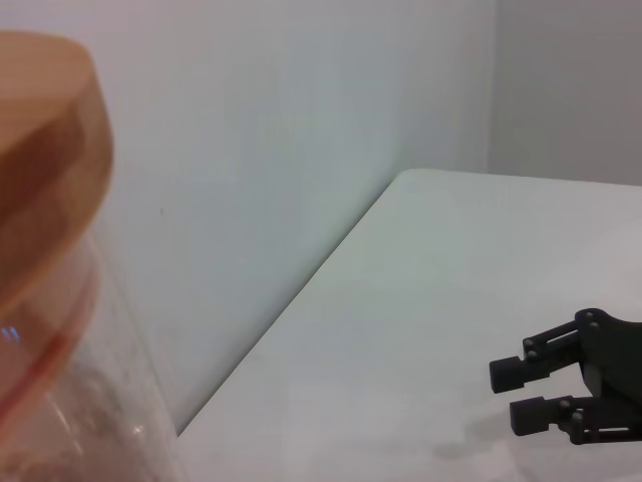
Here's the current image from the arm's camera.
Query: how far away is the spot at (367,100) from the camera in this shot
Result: 62.3 cm from the camera.
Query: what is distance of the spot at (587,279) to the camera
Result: That's 52.8 cm.
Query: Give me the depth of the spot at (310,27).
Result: That's 50.0 cm.
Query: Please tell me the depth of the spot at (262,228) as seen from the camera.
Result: 49.0 cm from the camera.
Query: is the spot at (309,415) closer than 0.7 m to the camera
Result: yes
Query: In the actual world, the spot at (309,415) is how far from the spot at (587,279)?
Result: They're about 27.5 cm apart.
